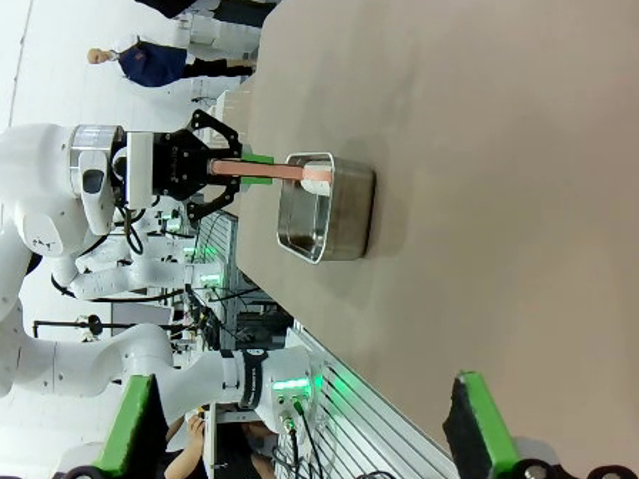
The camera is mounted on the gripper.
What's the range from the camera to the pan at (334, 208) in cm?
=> 55.0
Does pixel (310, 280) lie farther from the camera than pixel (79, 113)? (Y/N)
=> N
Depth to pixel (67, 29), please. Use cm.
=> 352.9
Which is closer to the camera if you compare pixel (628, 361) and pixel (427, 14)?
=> pixel (628, 361)
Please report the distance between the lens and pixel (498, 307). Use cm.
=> 37.7
